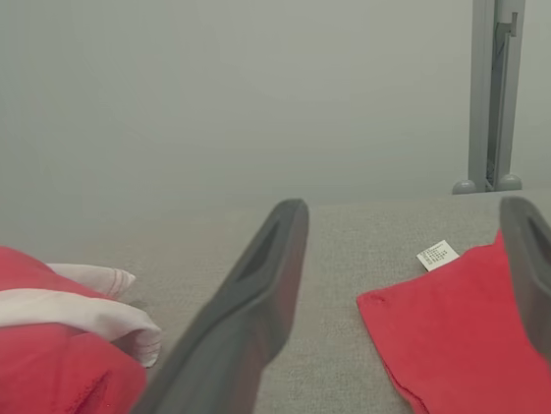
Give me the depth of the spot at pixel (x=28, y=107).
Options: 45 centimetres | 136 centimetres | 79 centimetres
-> 79 centimetres
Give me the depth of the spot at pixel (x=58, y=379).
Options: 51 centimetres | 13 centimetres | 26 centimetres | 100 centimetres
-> 26 centimetres
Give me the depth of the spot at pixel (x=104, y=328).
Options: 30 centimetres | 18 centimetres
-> 30 centimetres
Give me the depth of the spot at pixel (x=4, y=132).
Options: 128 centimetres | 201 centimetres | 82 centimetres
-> 82 centimetres
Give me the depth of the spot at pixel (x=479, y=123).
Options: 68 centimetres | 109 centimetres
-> 68 centimetres
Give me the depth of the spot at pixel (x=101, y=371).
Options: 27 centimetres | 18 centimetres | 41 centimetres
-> 27 centimetres
